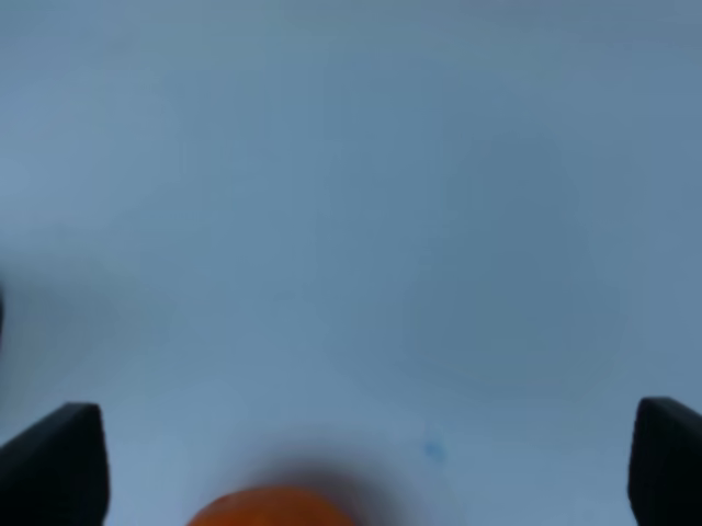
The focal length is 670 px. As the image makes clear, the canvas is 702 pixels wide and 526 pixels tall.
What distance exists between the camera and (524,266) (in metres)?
0.23

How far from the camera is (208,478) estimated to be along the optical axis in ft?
0.80

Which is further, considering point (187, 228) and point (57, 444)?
point (187, 228)

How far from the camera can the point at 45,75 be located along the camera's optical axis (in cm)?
25.7

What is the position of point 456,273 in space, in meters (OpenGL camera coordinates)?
(0.036, -0.003, -0.230)

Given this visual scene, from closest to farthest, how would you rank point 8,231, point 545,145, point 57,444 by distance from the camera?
1. point 57,444
2. point 545,145
3. point 8,231

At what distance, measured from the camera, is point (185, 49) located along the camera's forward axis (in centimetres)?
24.8

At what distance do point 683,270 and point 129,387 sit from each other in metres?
0.20

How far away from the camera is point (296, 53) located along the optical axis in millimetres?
241

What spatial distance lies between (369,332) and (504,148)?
79 millimetres

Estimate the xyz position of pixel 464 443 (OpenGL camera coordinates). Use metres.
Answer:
(0.038, -0.061, -0.228)

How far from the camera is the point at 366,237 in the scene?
0.24 metres

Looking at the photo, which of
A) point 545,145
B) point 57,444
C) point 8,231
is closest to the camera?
point 57,444

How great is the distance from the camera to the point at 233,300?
0.797 ft

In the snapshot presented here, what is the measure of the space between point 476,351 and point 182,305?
107mm

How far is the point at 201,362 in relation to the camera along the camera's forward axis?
0.24 meters

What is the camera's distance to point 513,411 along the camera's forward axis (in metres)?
0.23

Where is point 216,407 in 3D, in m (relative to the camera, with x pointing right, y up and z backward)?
(-0.050, -0.052, -0.243)

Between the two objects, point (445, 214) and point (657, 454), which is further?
point (445, 214)

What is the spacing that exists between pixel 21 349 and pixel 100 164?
76 millimetres

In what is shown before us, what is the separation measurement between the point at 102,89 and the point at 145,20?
3.0 cm

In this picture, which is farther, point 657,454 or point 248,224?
point 248,224

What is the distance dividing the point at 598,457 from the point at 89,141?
0.21m
